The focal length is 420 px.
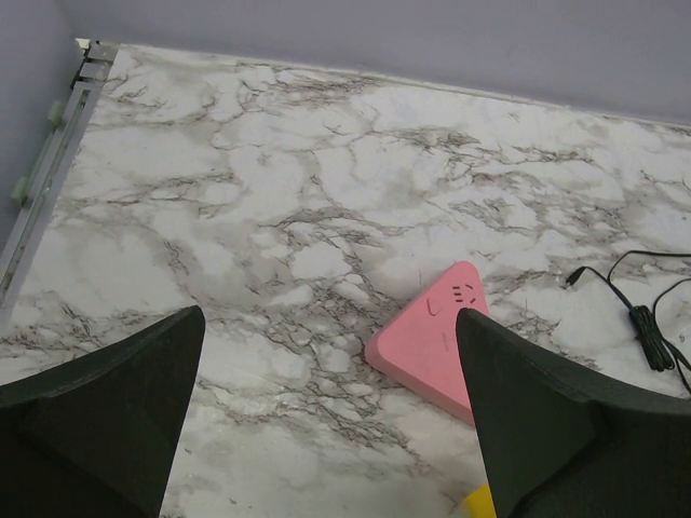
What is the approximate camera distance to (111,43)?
1.670 feet

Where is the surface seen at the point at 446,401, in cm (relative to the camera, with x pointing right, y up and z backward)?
(8.2, -11.6, -35.5)

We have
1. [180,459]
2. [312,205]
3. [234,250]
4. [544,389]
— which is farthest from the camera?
[312,205]

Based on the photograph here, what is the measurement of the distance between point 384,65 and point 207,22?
0.215 metres

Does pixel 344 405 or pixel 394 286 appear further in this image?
pixel 394 286

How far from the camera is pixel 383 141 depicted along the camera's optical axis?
48.7 centimetres

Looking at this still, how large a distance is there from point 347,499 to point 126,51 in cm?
54.0

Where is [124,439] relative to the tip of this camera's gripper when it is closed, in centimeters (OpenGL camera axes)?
(-4.5, -2.2, 5.2)

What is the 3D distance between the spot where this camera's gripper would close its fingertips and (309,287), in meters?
0.263

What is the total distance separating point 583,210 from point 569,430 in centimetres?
47.5

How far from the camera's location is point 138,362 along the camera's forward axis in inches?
4.04

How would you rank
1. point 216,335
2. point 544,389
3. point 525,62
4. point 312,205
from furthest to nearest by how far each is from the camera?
point 525,62
point 312,205
point 216,335
point 544,389

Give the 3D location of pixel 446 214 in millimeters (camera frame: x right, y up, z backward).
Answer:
(105, 54, -459)

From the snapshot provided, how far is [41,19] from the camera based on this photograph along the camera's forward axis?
0.456 m

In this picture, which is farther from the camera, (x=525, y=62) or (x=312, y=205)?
(x=525, y=62)

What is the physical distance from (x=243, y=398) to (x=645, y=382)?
385 mm

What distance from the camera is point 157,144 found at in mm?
453

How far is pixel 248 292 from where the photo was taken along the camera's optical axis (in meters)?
0.402

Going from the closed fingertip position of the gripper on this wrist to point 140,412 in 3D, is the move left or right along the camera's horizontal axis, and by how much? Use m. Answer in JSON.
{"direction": "left", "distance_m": 0.045}

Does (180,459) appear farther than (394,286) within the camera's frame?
No

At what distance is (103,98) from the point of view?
46.9 cm

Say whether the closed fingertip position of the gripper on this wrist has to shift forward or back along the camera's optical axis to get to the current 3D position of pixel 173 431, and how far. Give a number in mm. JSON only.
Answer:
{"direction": "back", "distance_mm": 26}

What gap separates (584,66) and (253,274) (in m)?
0.457

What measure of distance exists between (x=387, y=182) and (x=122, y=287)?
0.938ft

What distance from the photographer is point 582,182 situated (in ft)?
1.630

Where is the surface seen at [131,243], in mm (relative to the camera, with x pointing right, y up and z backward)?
(-211, 20, -408)

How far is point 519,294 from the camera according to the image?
17.03 inches
